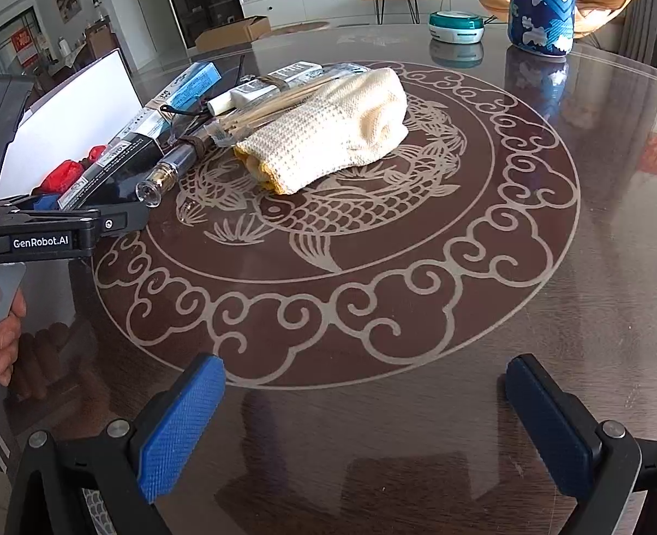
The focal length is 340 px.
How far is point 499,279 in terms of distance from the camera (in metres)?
0.134

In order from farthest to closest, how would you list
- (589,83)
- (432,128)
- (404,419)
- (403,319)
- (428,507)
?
(589,83), (432,128), (403,319), (404,419), (428,507)

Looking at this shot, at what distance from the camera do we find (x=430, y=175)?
0.598 feet

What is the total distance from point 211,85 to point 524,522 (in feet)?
1.273

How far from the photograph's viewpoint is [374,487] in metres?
0.097

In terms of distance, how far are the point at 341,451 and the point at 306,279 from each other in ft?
0.254

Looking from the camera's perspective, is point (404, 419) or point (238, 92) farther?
point (238, 92)

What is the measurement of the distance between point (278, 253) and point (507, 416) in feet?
0.417

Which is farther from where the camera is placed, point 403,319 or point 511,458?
point 403,319

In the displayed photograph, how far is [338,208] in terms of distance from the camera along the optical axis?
0.179m

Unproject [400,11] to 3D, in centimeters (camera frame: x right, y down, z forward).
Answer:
(49.6, -196.6, 198.5)

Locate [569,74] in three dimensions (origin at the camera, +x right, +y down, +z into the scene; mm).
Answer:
(262, -216, 254)

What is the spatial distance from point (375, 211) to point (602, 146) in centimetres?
18.6

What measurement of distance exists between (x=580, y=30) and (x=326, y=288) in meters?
1.922

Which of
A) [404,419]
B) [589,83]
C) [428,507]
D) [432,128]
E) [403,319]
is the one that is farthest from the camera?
[589,83]

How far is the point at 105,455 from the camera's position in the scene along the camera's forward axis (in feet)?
0.184

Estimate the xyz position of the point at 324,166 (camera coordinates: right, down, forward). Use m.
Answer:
(-0.003, -0.056, 0.181)

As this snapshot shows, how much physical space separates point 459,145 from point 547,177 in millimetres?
61

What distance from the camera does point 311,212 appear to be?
7.13 inches

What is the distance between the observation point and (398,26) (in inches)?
16.11

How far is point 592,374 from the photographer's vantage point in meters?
0.098

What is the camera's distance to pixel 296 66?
11.40 inches

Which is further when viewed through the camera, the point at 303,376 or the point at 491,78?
the point at 491,78
